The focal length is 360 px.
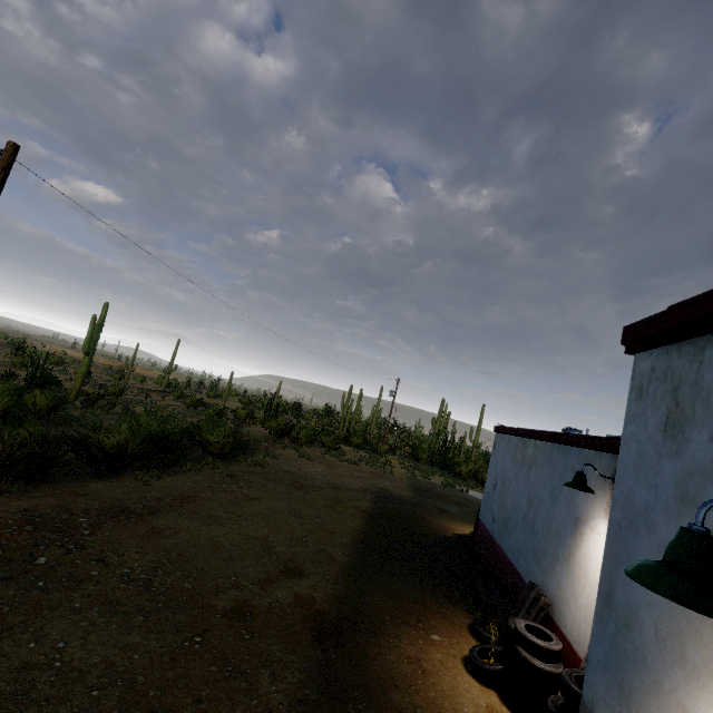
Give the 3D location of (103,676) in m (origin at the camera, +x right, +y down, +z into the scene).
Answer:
(-2.90, 3.66, 4.08)

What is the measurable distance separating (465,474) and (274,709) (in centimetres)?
3141

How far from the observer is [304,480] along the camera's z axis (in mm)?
16500

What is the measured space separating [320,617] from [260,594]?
3.79 feet

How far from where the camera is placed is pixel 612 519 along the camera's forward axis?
299cm

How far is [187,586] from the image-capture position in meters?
6.18

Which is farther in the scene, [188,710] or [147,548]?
[147,548]

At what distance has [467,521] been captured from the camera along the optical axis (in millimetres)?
16188

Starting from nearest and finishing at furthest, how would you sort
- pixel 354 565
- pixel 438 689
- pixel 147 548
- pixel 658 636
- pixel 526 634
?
pixel 658 636, pixel 438 689, pixel 526 634, pixel 147 548, pixel 354 565

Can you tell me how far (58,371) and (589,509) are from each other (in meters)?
66.9

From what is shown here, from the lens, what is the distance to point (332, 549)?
9195 millimetres

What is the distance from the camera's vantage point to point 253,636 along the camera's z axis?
17.6ft

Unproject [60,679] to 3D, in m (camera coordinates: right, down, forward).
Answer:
(-3.28, 3.57, 3.95)

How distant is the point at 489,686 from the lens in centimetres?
559

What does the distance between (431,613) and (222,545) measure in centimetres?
472

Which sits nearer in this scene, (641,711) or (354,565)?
(641,711)

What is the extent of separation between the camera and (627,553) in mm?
2717

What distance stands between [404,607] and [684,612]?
6.33 m

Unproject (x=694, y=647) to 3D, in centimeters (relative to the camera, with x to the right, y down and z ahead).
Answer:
(191, 165, 201)

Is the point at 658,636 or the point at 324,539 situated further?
the point at 324,539

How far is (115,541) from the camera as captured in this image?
7109mm

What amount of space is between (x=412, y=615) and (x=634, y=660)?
221 inches

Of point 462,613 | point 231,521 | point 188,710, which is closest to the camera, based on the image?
point 188,710
